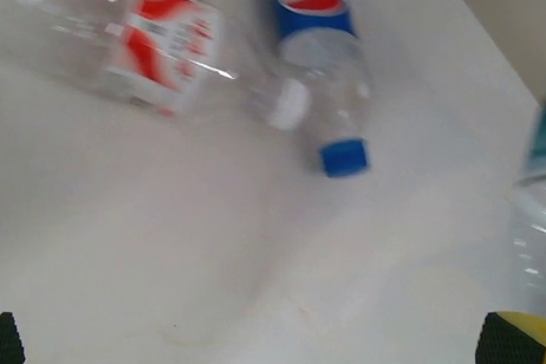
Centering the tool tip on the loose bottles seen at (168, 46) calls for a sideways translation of 3.7 centimetres to the left.
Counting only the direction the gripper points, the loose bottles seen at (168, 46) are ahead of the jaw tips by 16.0 centimetres.
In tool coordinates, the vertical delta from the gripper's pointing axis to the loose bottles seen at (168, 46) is 2.5 centimetres up.
